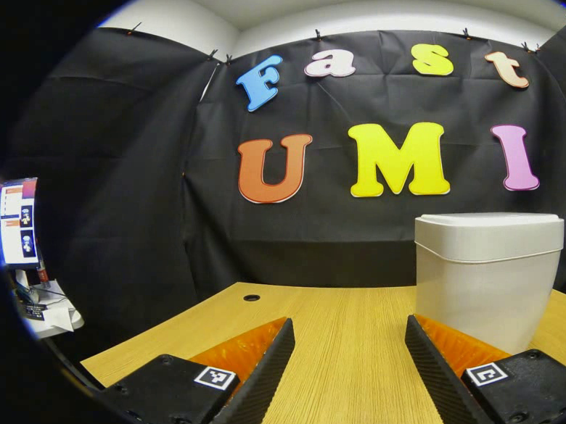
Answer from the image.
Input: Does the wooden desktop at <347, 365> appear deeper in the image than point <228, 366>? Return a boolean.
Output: True
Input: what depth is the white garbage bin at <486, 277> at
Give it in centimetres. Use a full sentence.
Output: The camera is separated from the white garbage bin at <486, 277> by 15.9 centimetres.
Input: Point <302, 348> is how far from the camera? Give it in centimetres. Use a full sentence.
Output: Relative to the camera, point <302, 348> sits at a depth of 35.8 centimetres.
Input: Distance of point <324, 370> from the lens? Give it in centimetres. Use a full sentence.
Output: Looking through the camera, point <324, 370> is about 28.7 centimetres away.
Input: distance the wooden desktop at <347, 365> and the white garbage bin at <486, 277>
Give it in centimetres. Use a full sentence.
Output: distance from the wooden desktop at <347, 365> to the white garbage bin at <486, 277> is roughly 27.2 centimetres
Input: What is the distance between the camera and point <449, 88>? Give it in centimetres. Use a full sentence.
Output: The depth of point <449, 88> is 60.4 centimetres.
